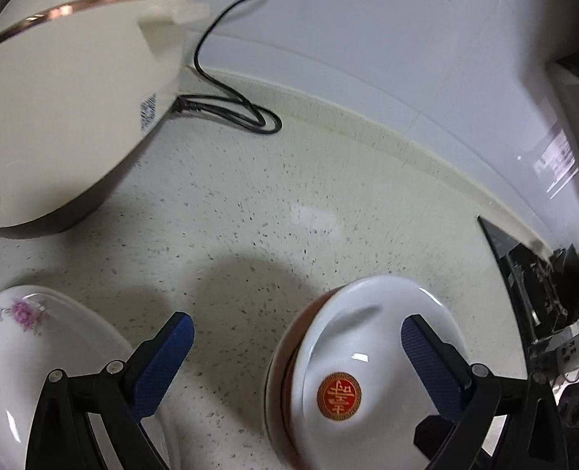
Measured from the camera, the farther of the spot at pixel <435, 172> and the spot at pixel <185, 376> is the spot at pixel <435, 172>.
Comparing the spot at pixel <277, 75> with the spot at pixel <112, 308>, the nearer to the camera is the spot at pixel <112, 308>.
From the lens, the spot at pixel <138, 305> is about 14.0 centimetres away.
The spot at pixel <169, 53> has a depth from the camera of 14.2 centimetres.
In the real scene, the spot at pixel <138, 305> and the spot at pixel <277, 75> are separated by 33.3 centimetres, point to point.
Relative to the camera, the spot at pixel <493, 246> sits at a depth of 37.5 centimetres.
